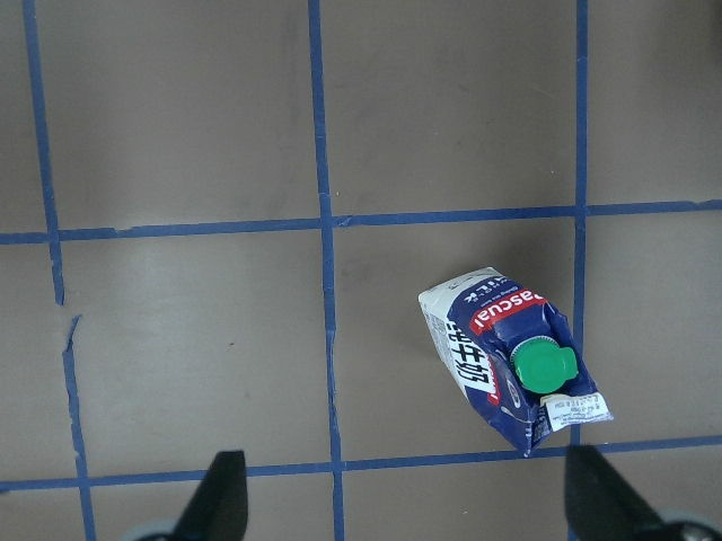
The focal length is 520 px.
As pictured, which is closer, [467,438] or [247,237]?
[247,237]

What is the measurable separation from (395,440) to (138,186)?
0.340 metres

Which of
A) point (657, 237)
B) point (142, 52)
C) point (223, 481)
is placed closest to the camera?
point (223, 481)

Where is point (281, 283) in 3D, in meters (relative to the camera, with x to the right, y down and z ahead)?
(-0.081, 0.015, 0.487)

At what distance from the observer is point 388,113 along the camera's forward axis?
0.469 m

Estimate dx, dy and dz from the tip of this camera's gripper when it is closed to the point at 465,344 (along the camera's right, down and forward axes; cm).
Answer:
(6.0, -0.4, 21.8)

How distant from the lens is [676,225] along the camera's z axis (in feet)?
1.629

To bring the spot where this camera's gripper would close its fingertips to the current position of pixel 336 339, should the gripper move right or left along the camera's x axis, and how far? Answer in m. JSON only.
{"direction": "left", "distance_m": 0.040}

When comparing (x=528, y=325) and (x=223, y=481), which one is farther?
(x=528, y=325)

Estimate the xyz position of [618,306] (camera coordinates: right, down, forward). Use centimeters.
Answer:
(24.3, 3.8, 50.5)

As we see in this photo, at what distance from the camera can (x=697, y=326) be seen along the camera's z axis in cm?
51.2

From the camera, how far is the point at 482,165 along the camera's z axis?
18.87 inches

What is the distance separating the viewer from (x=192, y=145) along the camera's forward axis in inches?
18.31

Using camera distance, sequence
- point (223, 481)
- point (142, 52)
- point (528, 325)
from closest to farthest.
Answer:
point (223, 481) → point (528, 325) → point (142, 52)

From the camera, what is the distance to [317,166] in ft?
1.551

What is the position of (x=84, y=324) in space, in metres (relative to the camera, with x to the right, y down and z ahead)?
(-0.264, 0.053, 0.484)

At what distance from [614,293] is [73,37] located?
21.38 inches

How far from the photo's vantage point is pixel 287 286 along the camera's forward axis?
0.487 meters

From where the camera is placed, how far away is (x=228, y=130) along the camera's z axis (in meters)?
0.464

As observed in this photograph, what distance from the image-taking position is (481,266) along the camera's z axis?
493 mm

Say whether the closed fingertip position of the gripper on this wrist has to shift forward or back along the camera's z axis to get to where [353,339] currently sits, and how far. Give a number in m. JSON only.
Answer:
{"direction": "forward", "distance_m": 0.338}

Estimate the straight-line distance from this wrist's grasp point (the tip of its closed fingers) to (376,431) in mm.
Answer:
367

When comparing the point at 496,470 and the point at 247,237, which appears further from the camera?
the point at 496,470

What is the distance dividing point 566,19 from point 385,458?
44.4cm

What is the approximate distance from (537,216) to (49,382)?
486mm

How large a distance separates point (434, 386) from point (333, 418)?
0.341 feet

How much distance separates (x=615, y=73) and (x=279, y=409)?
44.3 cm
